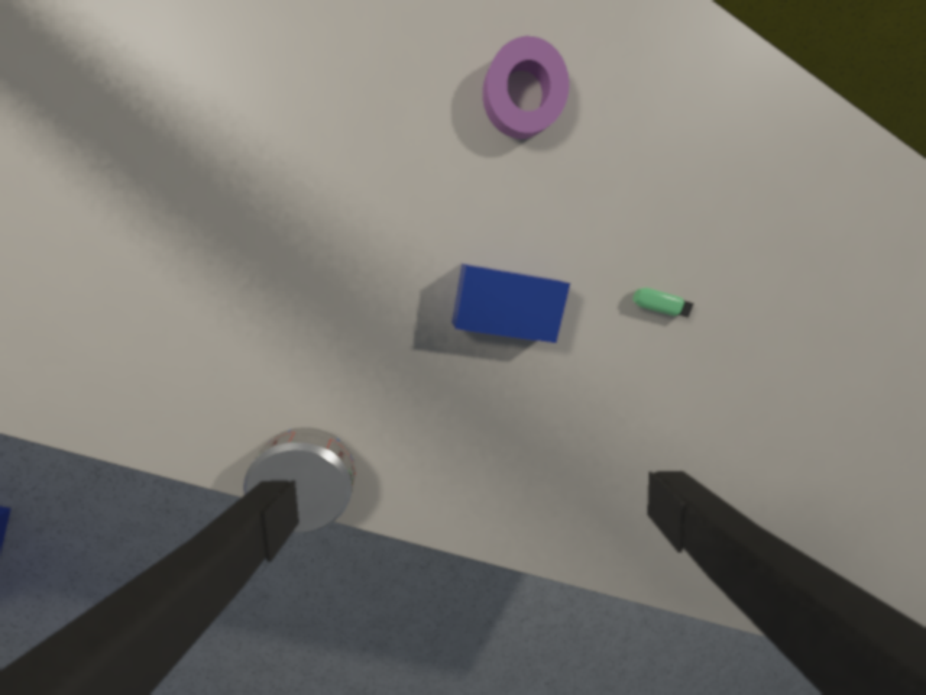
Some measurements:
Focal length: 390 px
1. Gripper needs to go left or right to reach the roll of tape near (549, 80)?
right
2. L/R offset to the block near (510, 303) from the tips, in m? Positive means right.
0.033
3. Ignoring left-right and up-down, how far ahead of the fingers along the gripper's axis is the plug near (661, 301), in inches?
9.4
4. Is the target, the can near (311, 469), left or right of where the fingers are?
left
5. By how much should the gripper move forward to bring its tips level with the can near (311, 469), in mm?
192
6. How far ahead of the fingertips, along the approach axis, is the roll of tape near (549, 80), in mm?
198
